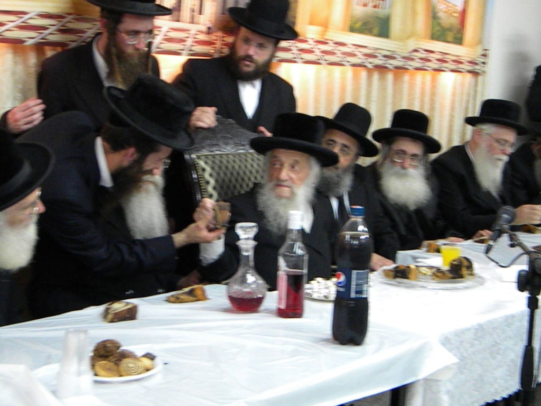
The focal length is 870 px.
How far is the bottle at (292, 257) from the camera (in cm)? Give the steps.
Edges: (295, 210), (289, 318)
Real span across the line of sight ≈ 29.1 cm
Apparent span = √((295 − 289)² + (318 − 210)²) = 108 px
Depth = focal length × real span ÷ apparent span = 870 × 29.1 ÷ 108 = 234.4 cm
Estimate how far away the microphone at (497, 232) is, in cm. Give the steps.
Edges: (504, 206), (487, 255)
Real span across the line of sight ≈ 16.8 cm
Apparent span = √((504 − 487)² + (255 − 206)²) = 52 px
Depth = focal length × real span ÷ apparent span = 870 × 16.8 ÷ 52 = 281.1 cm
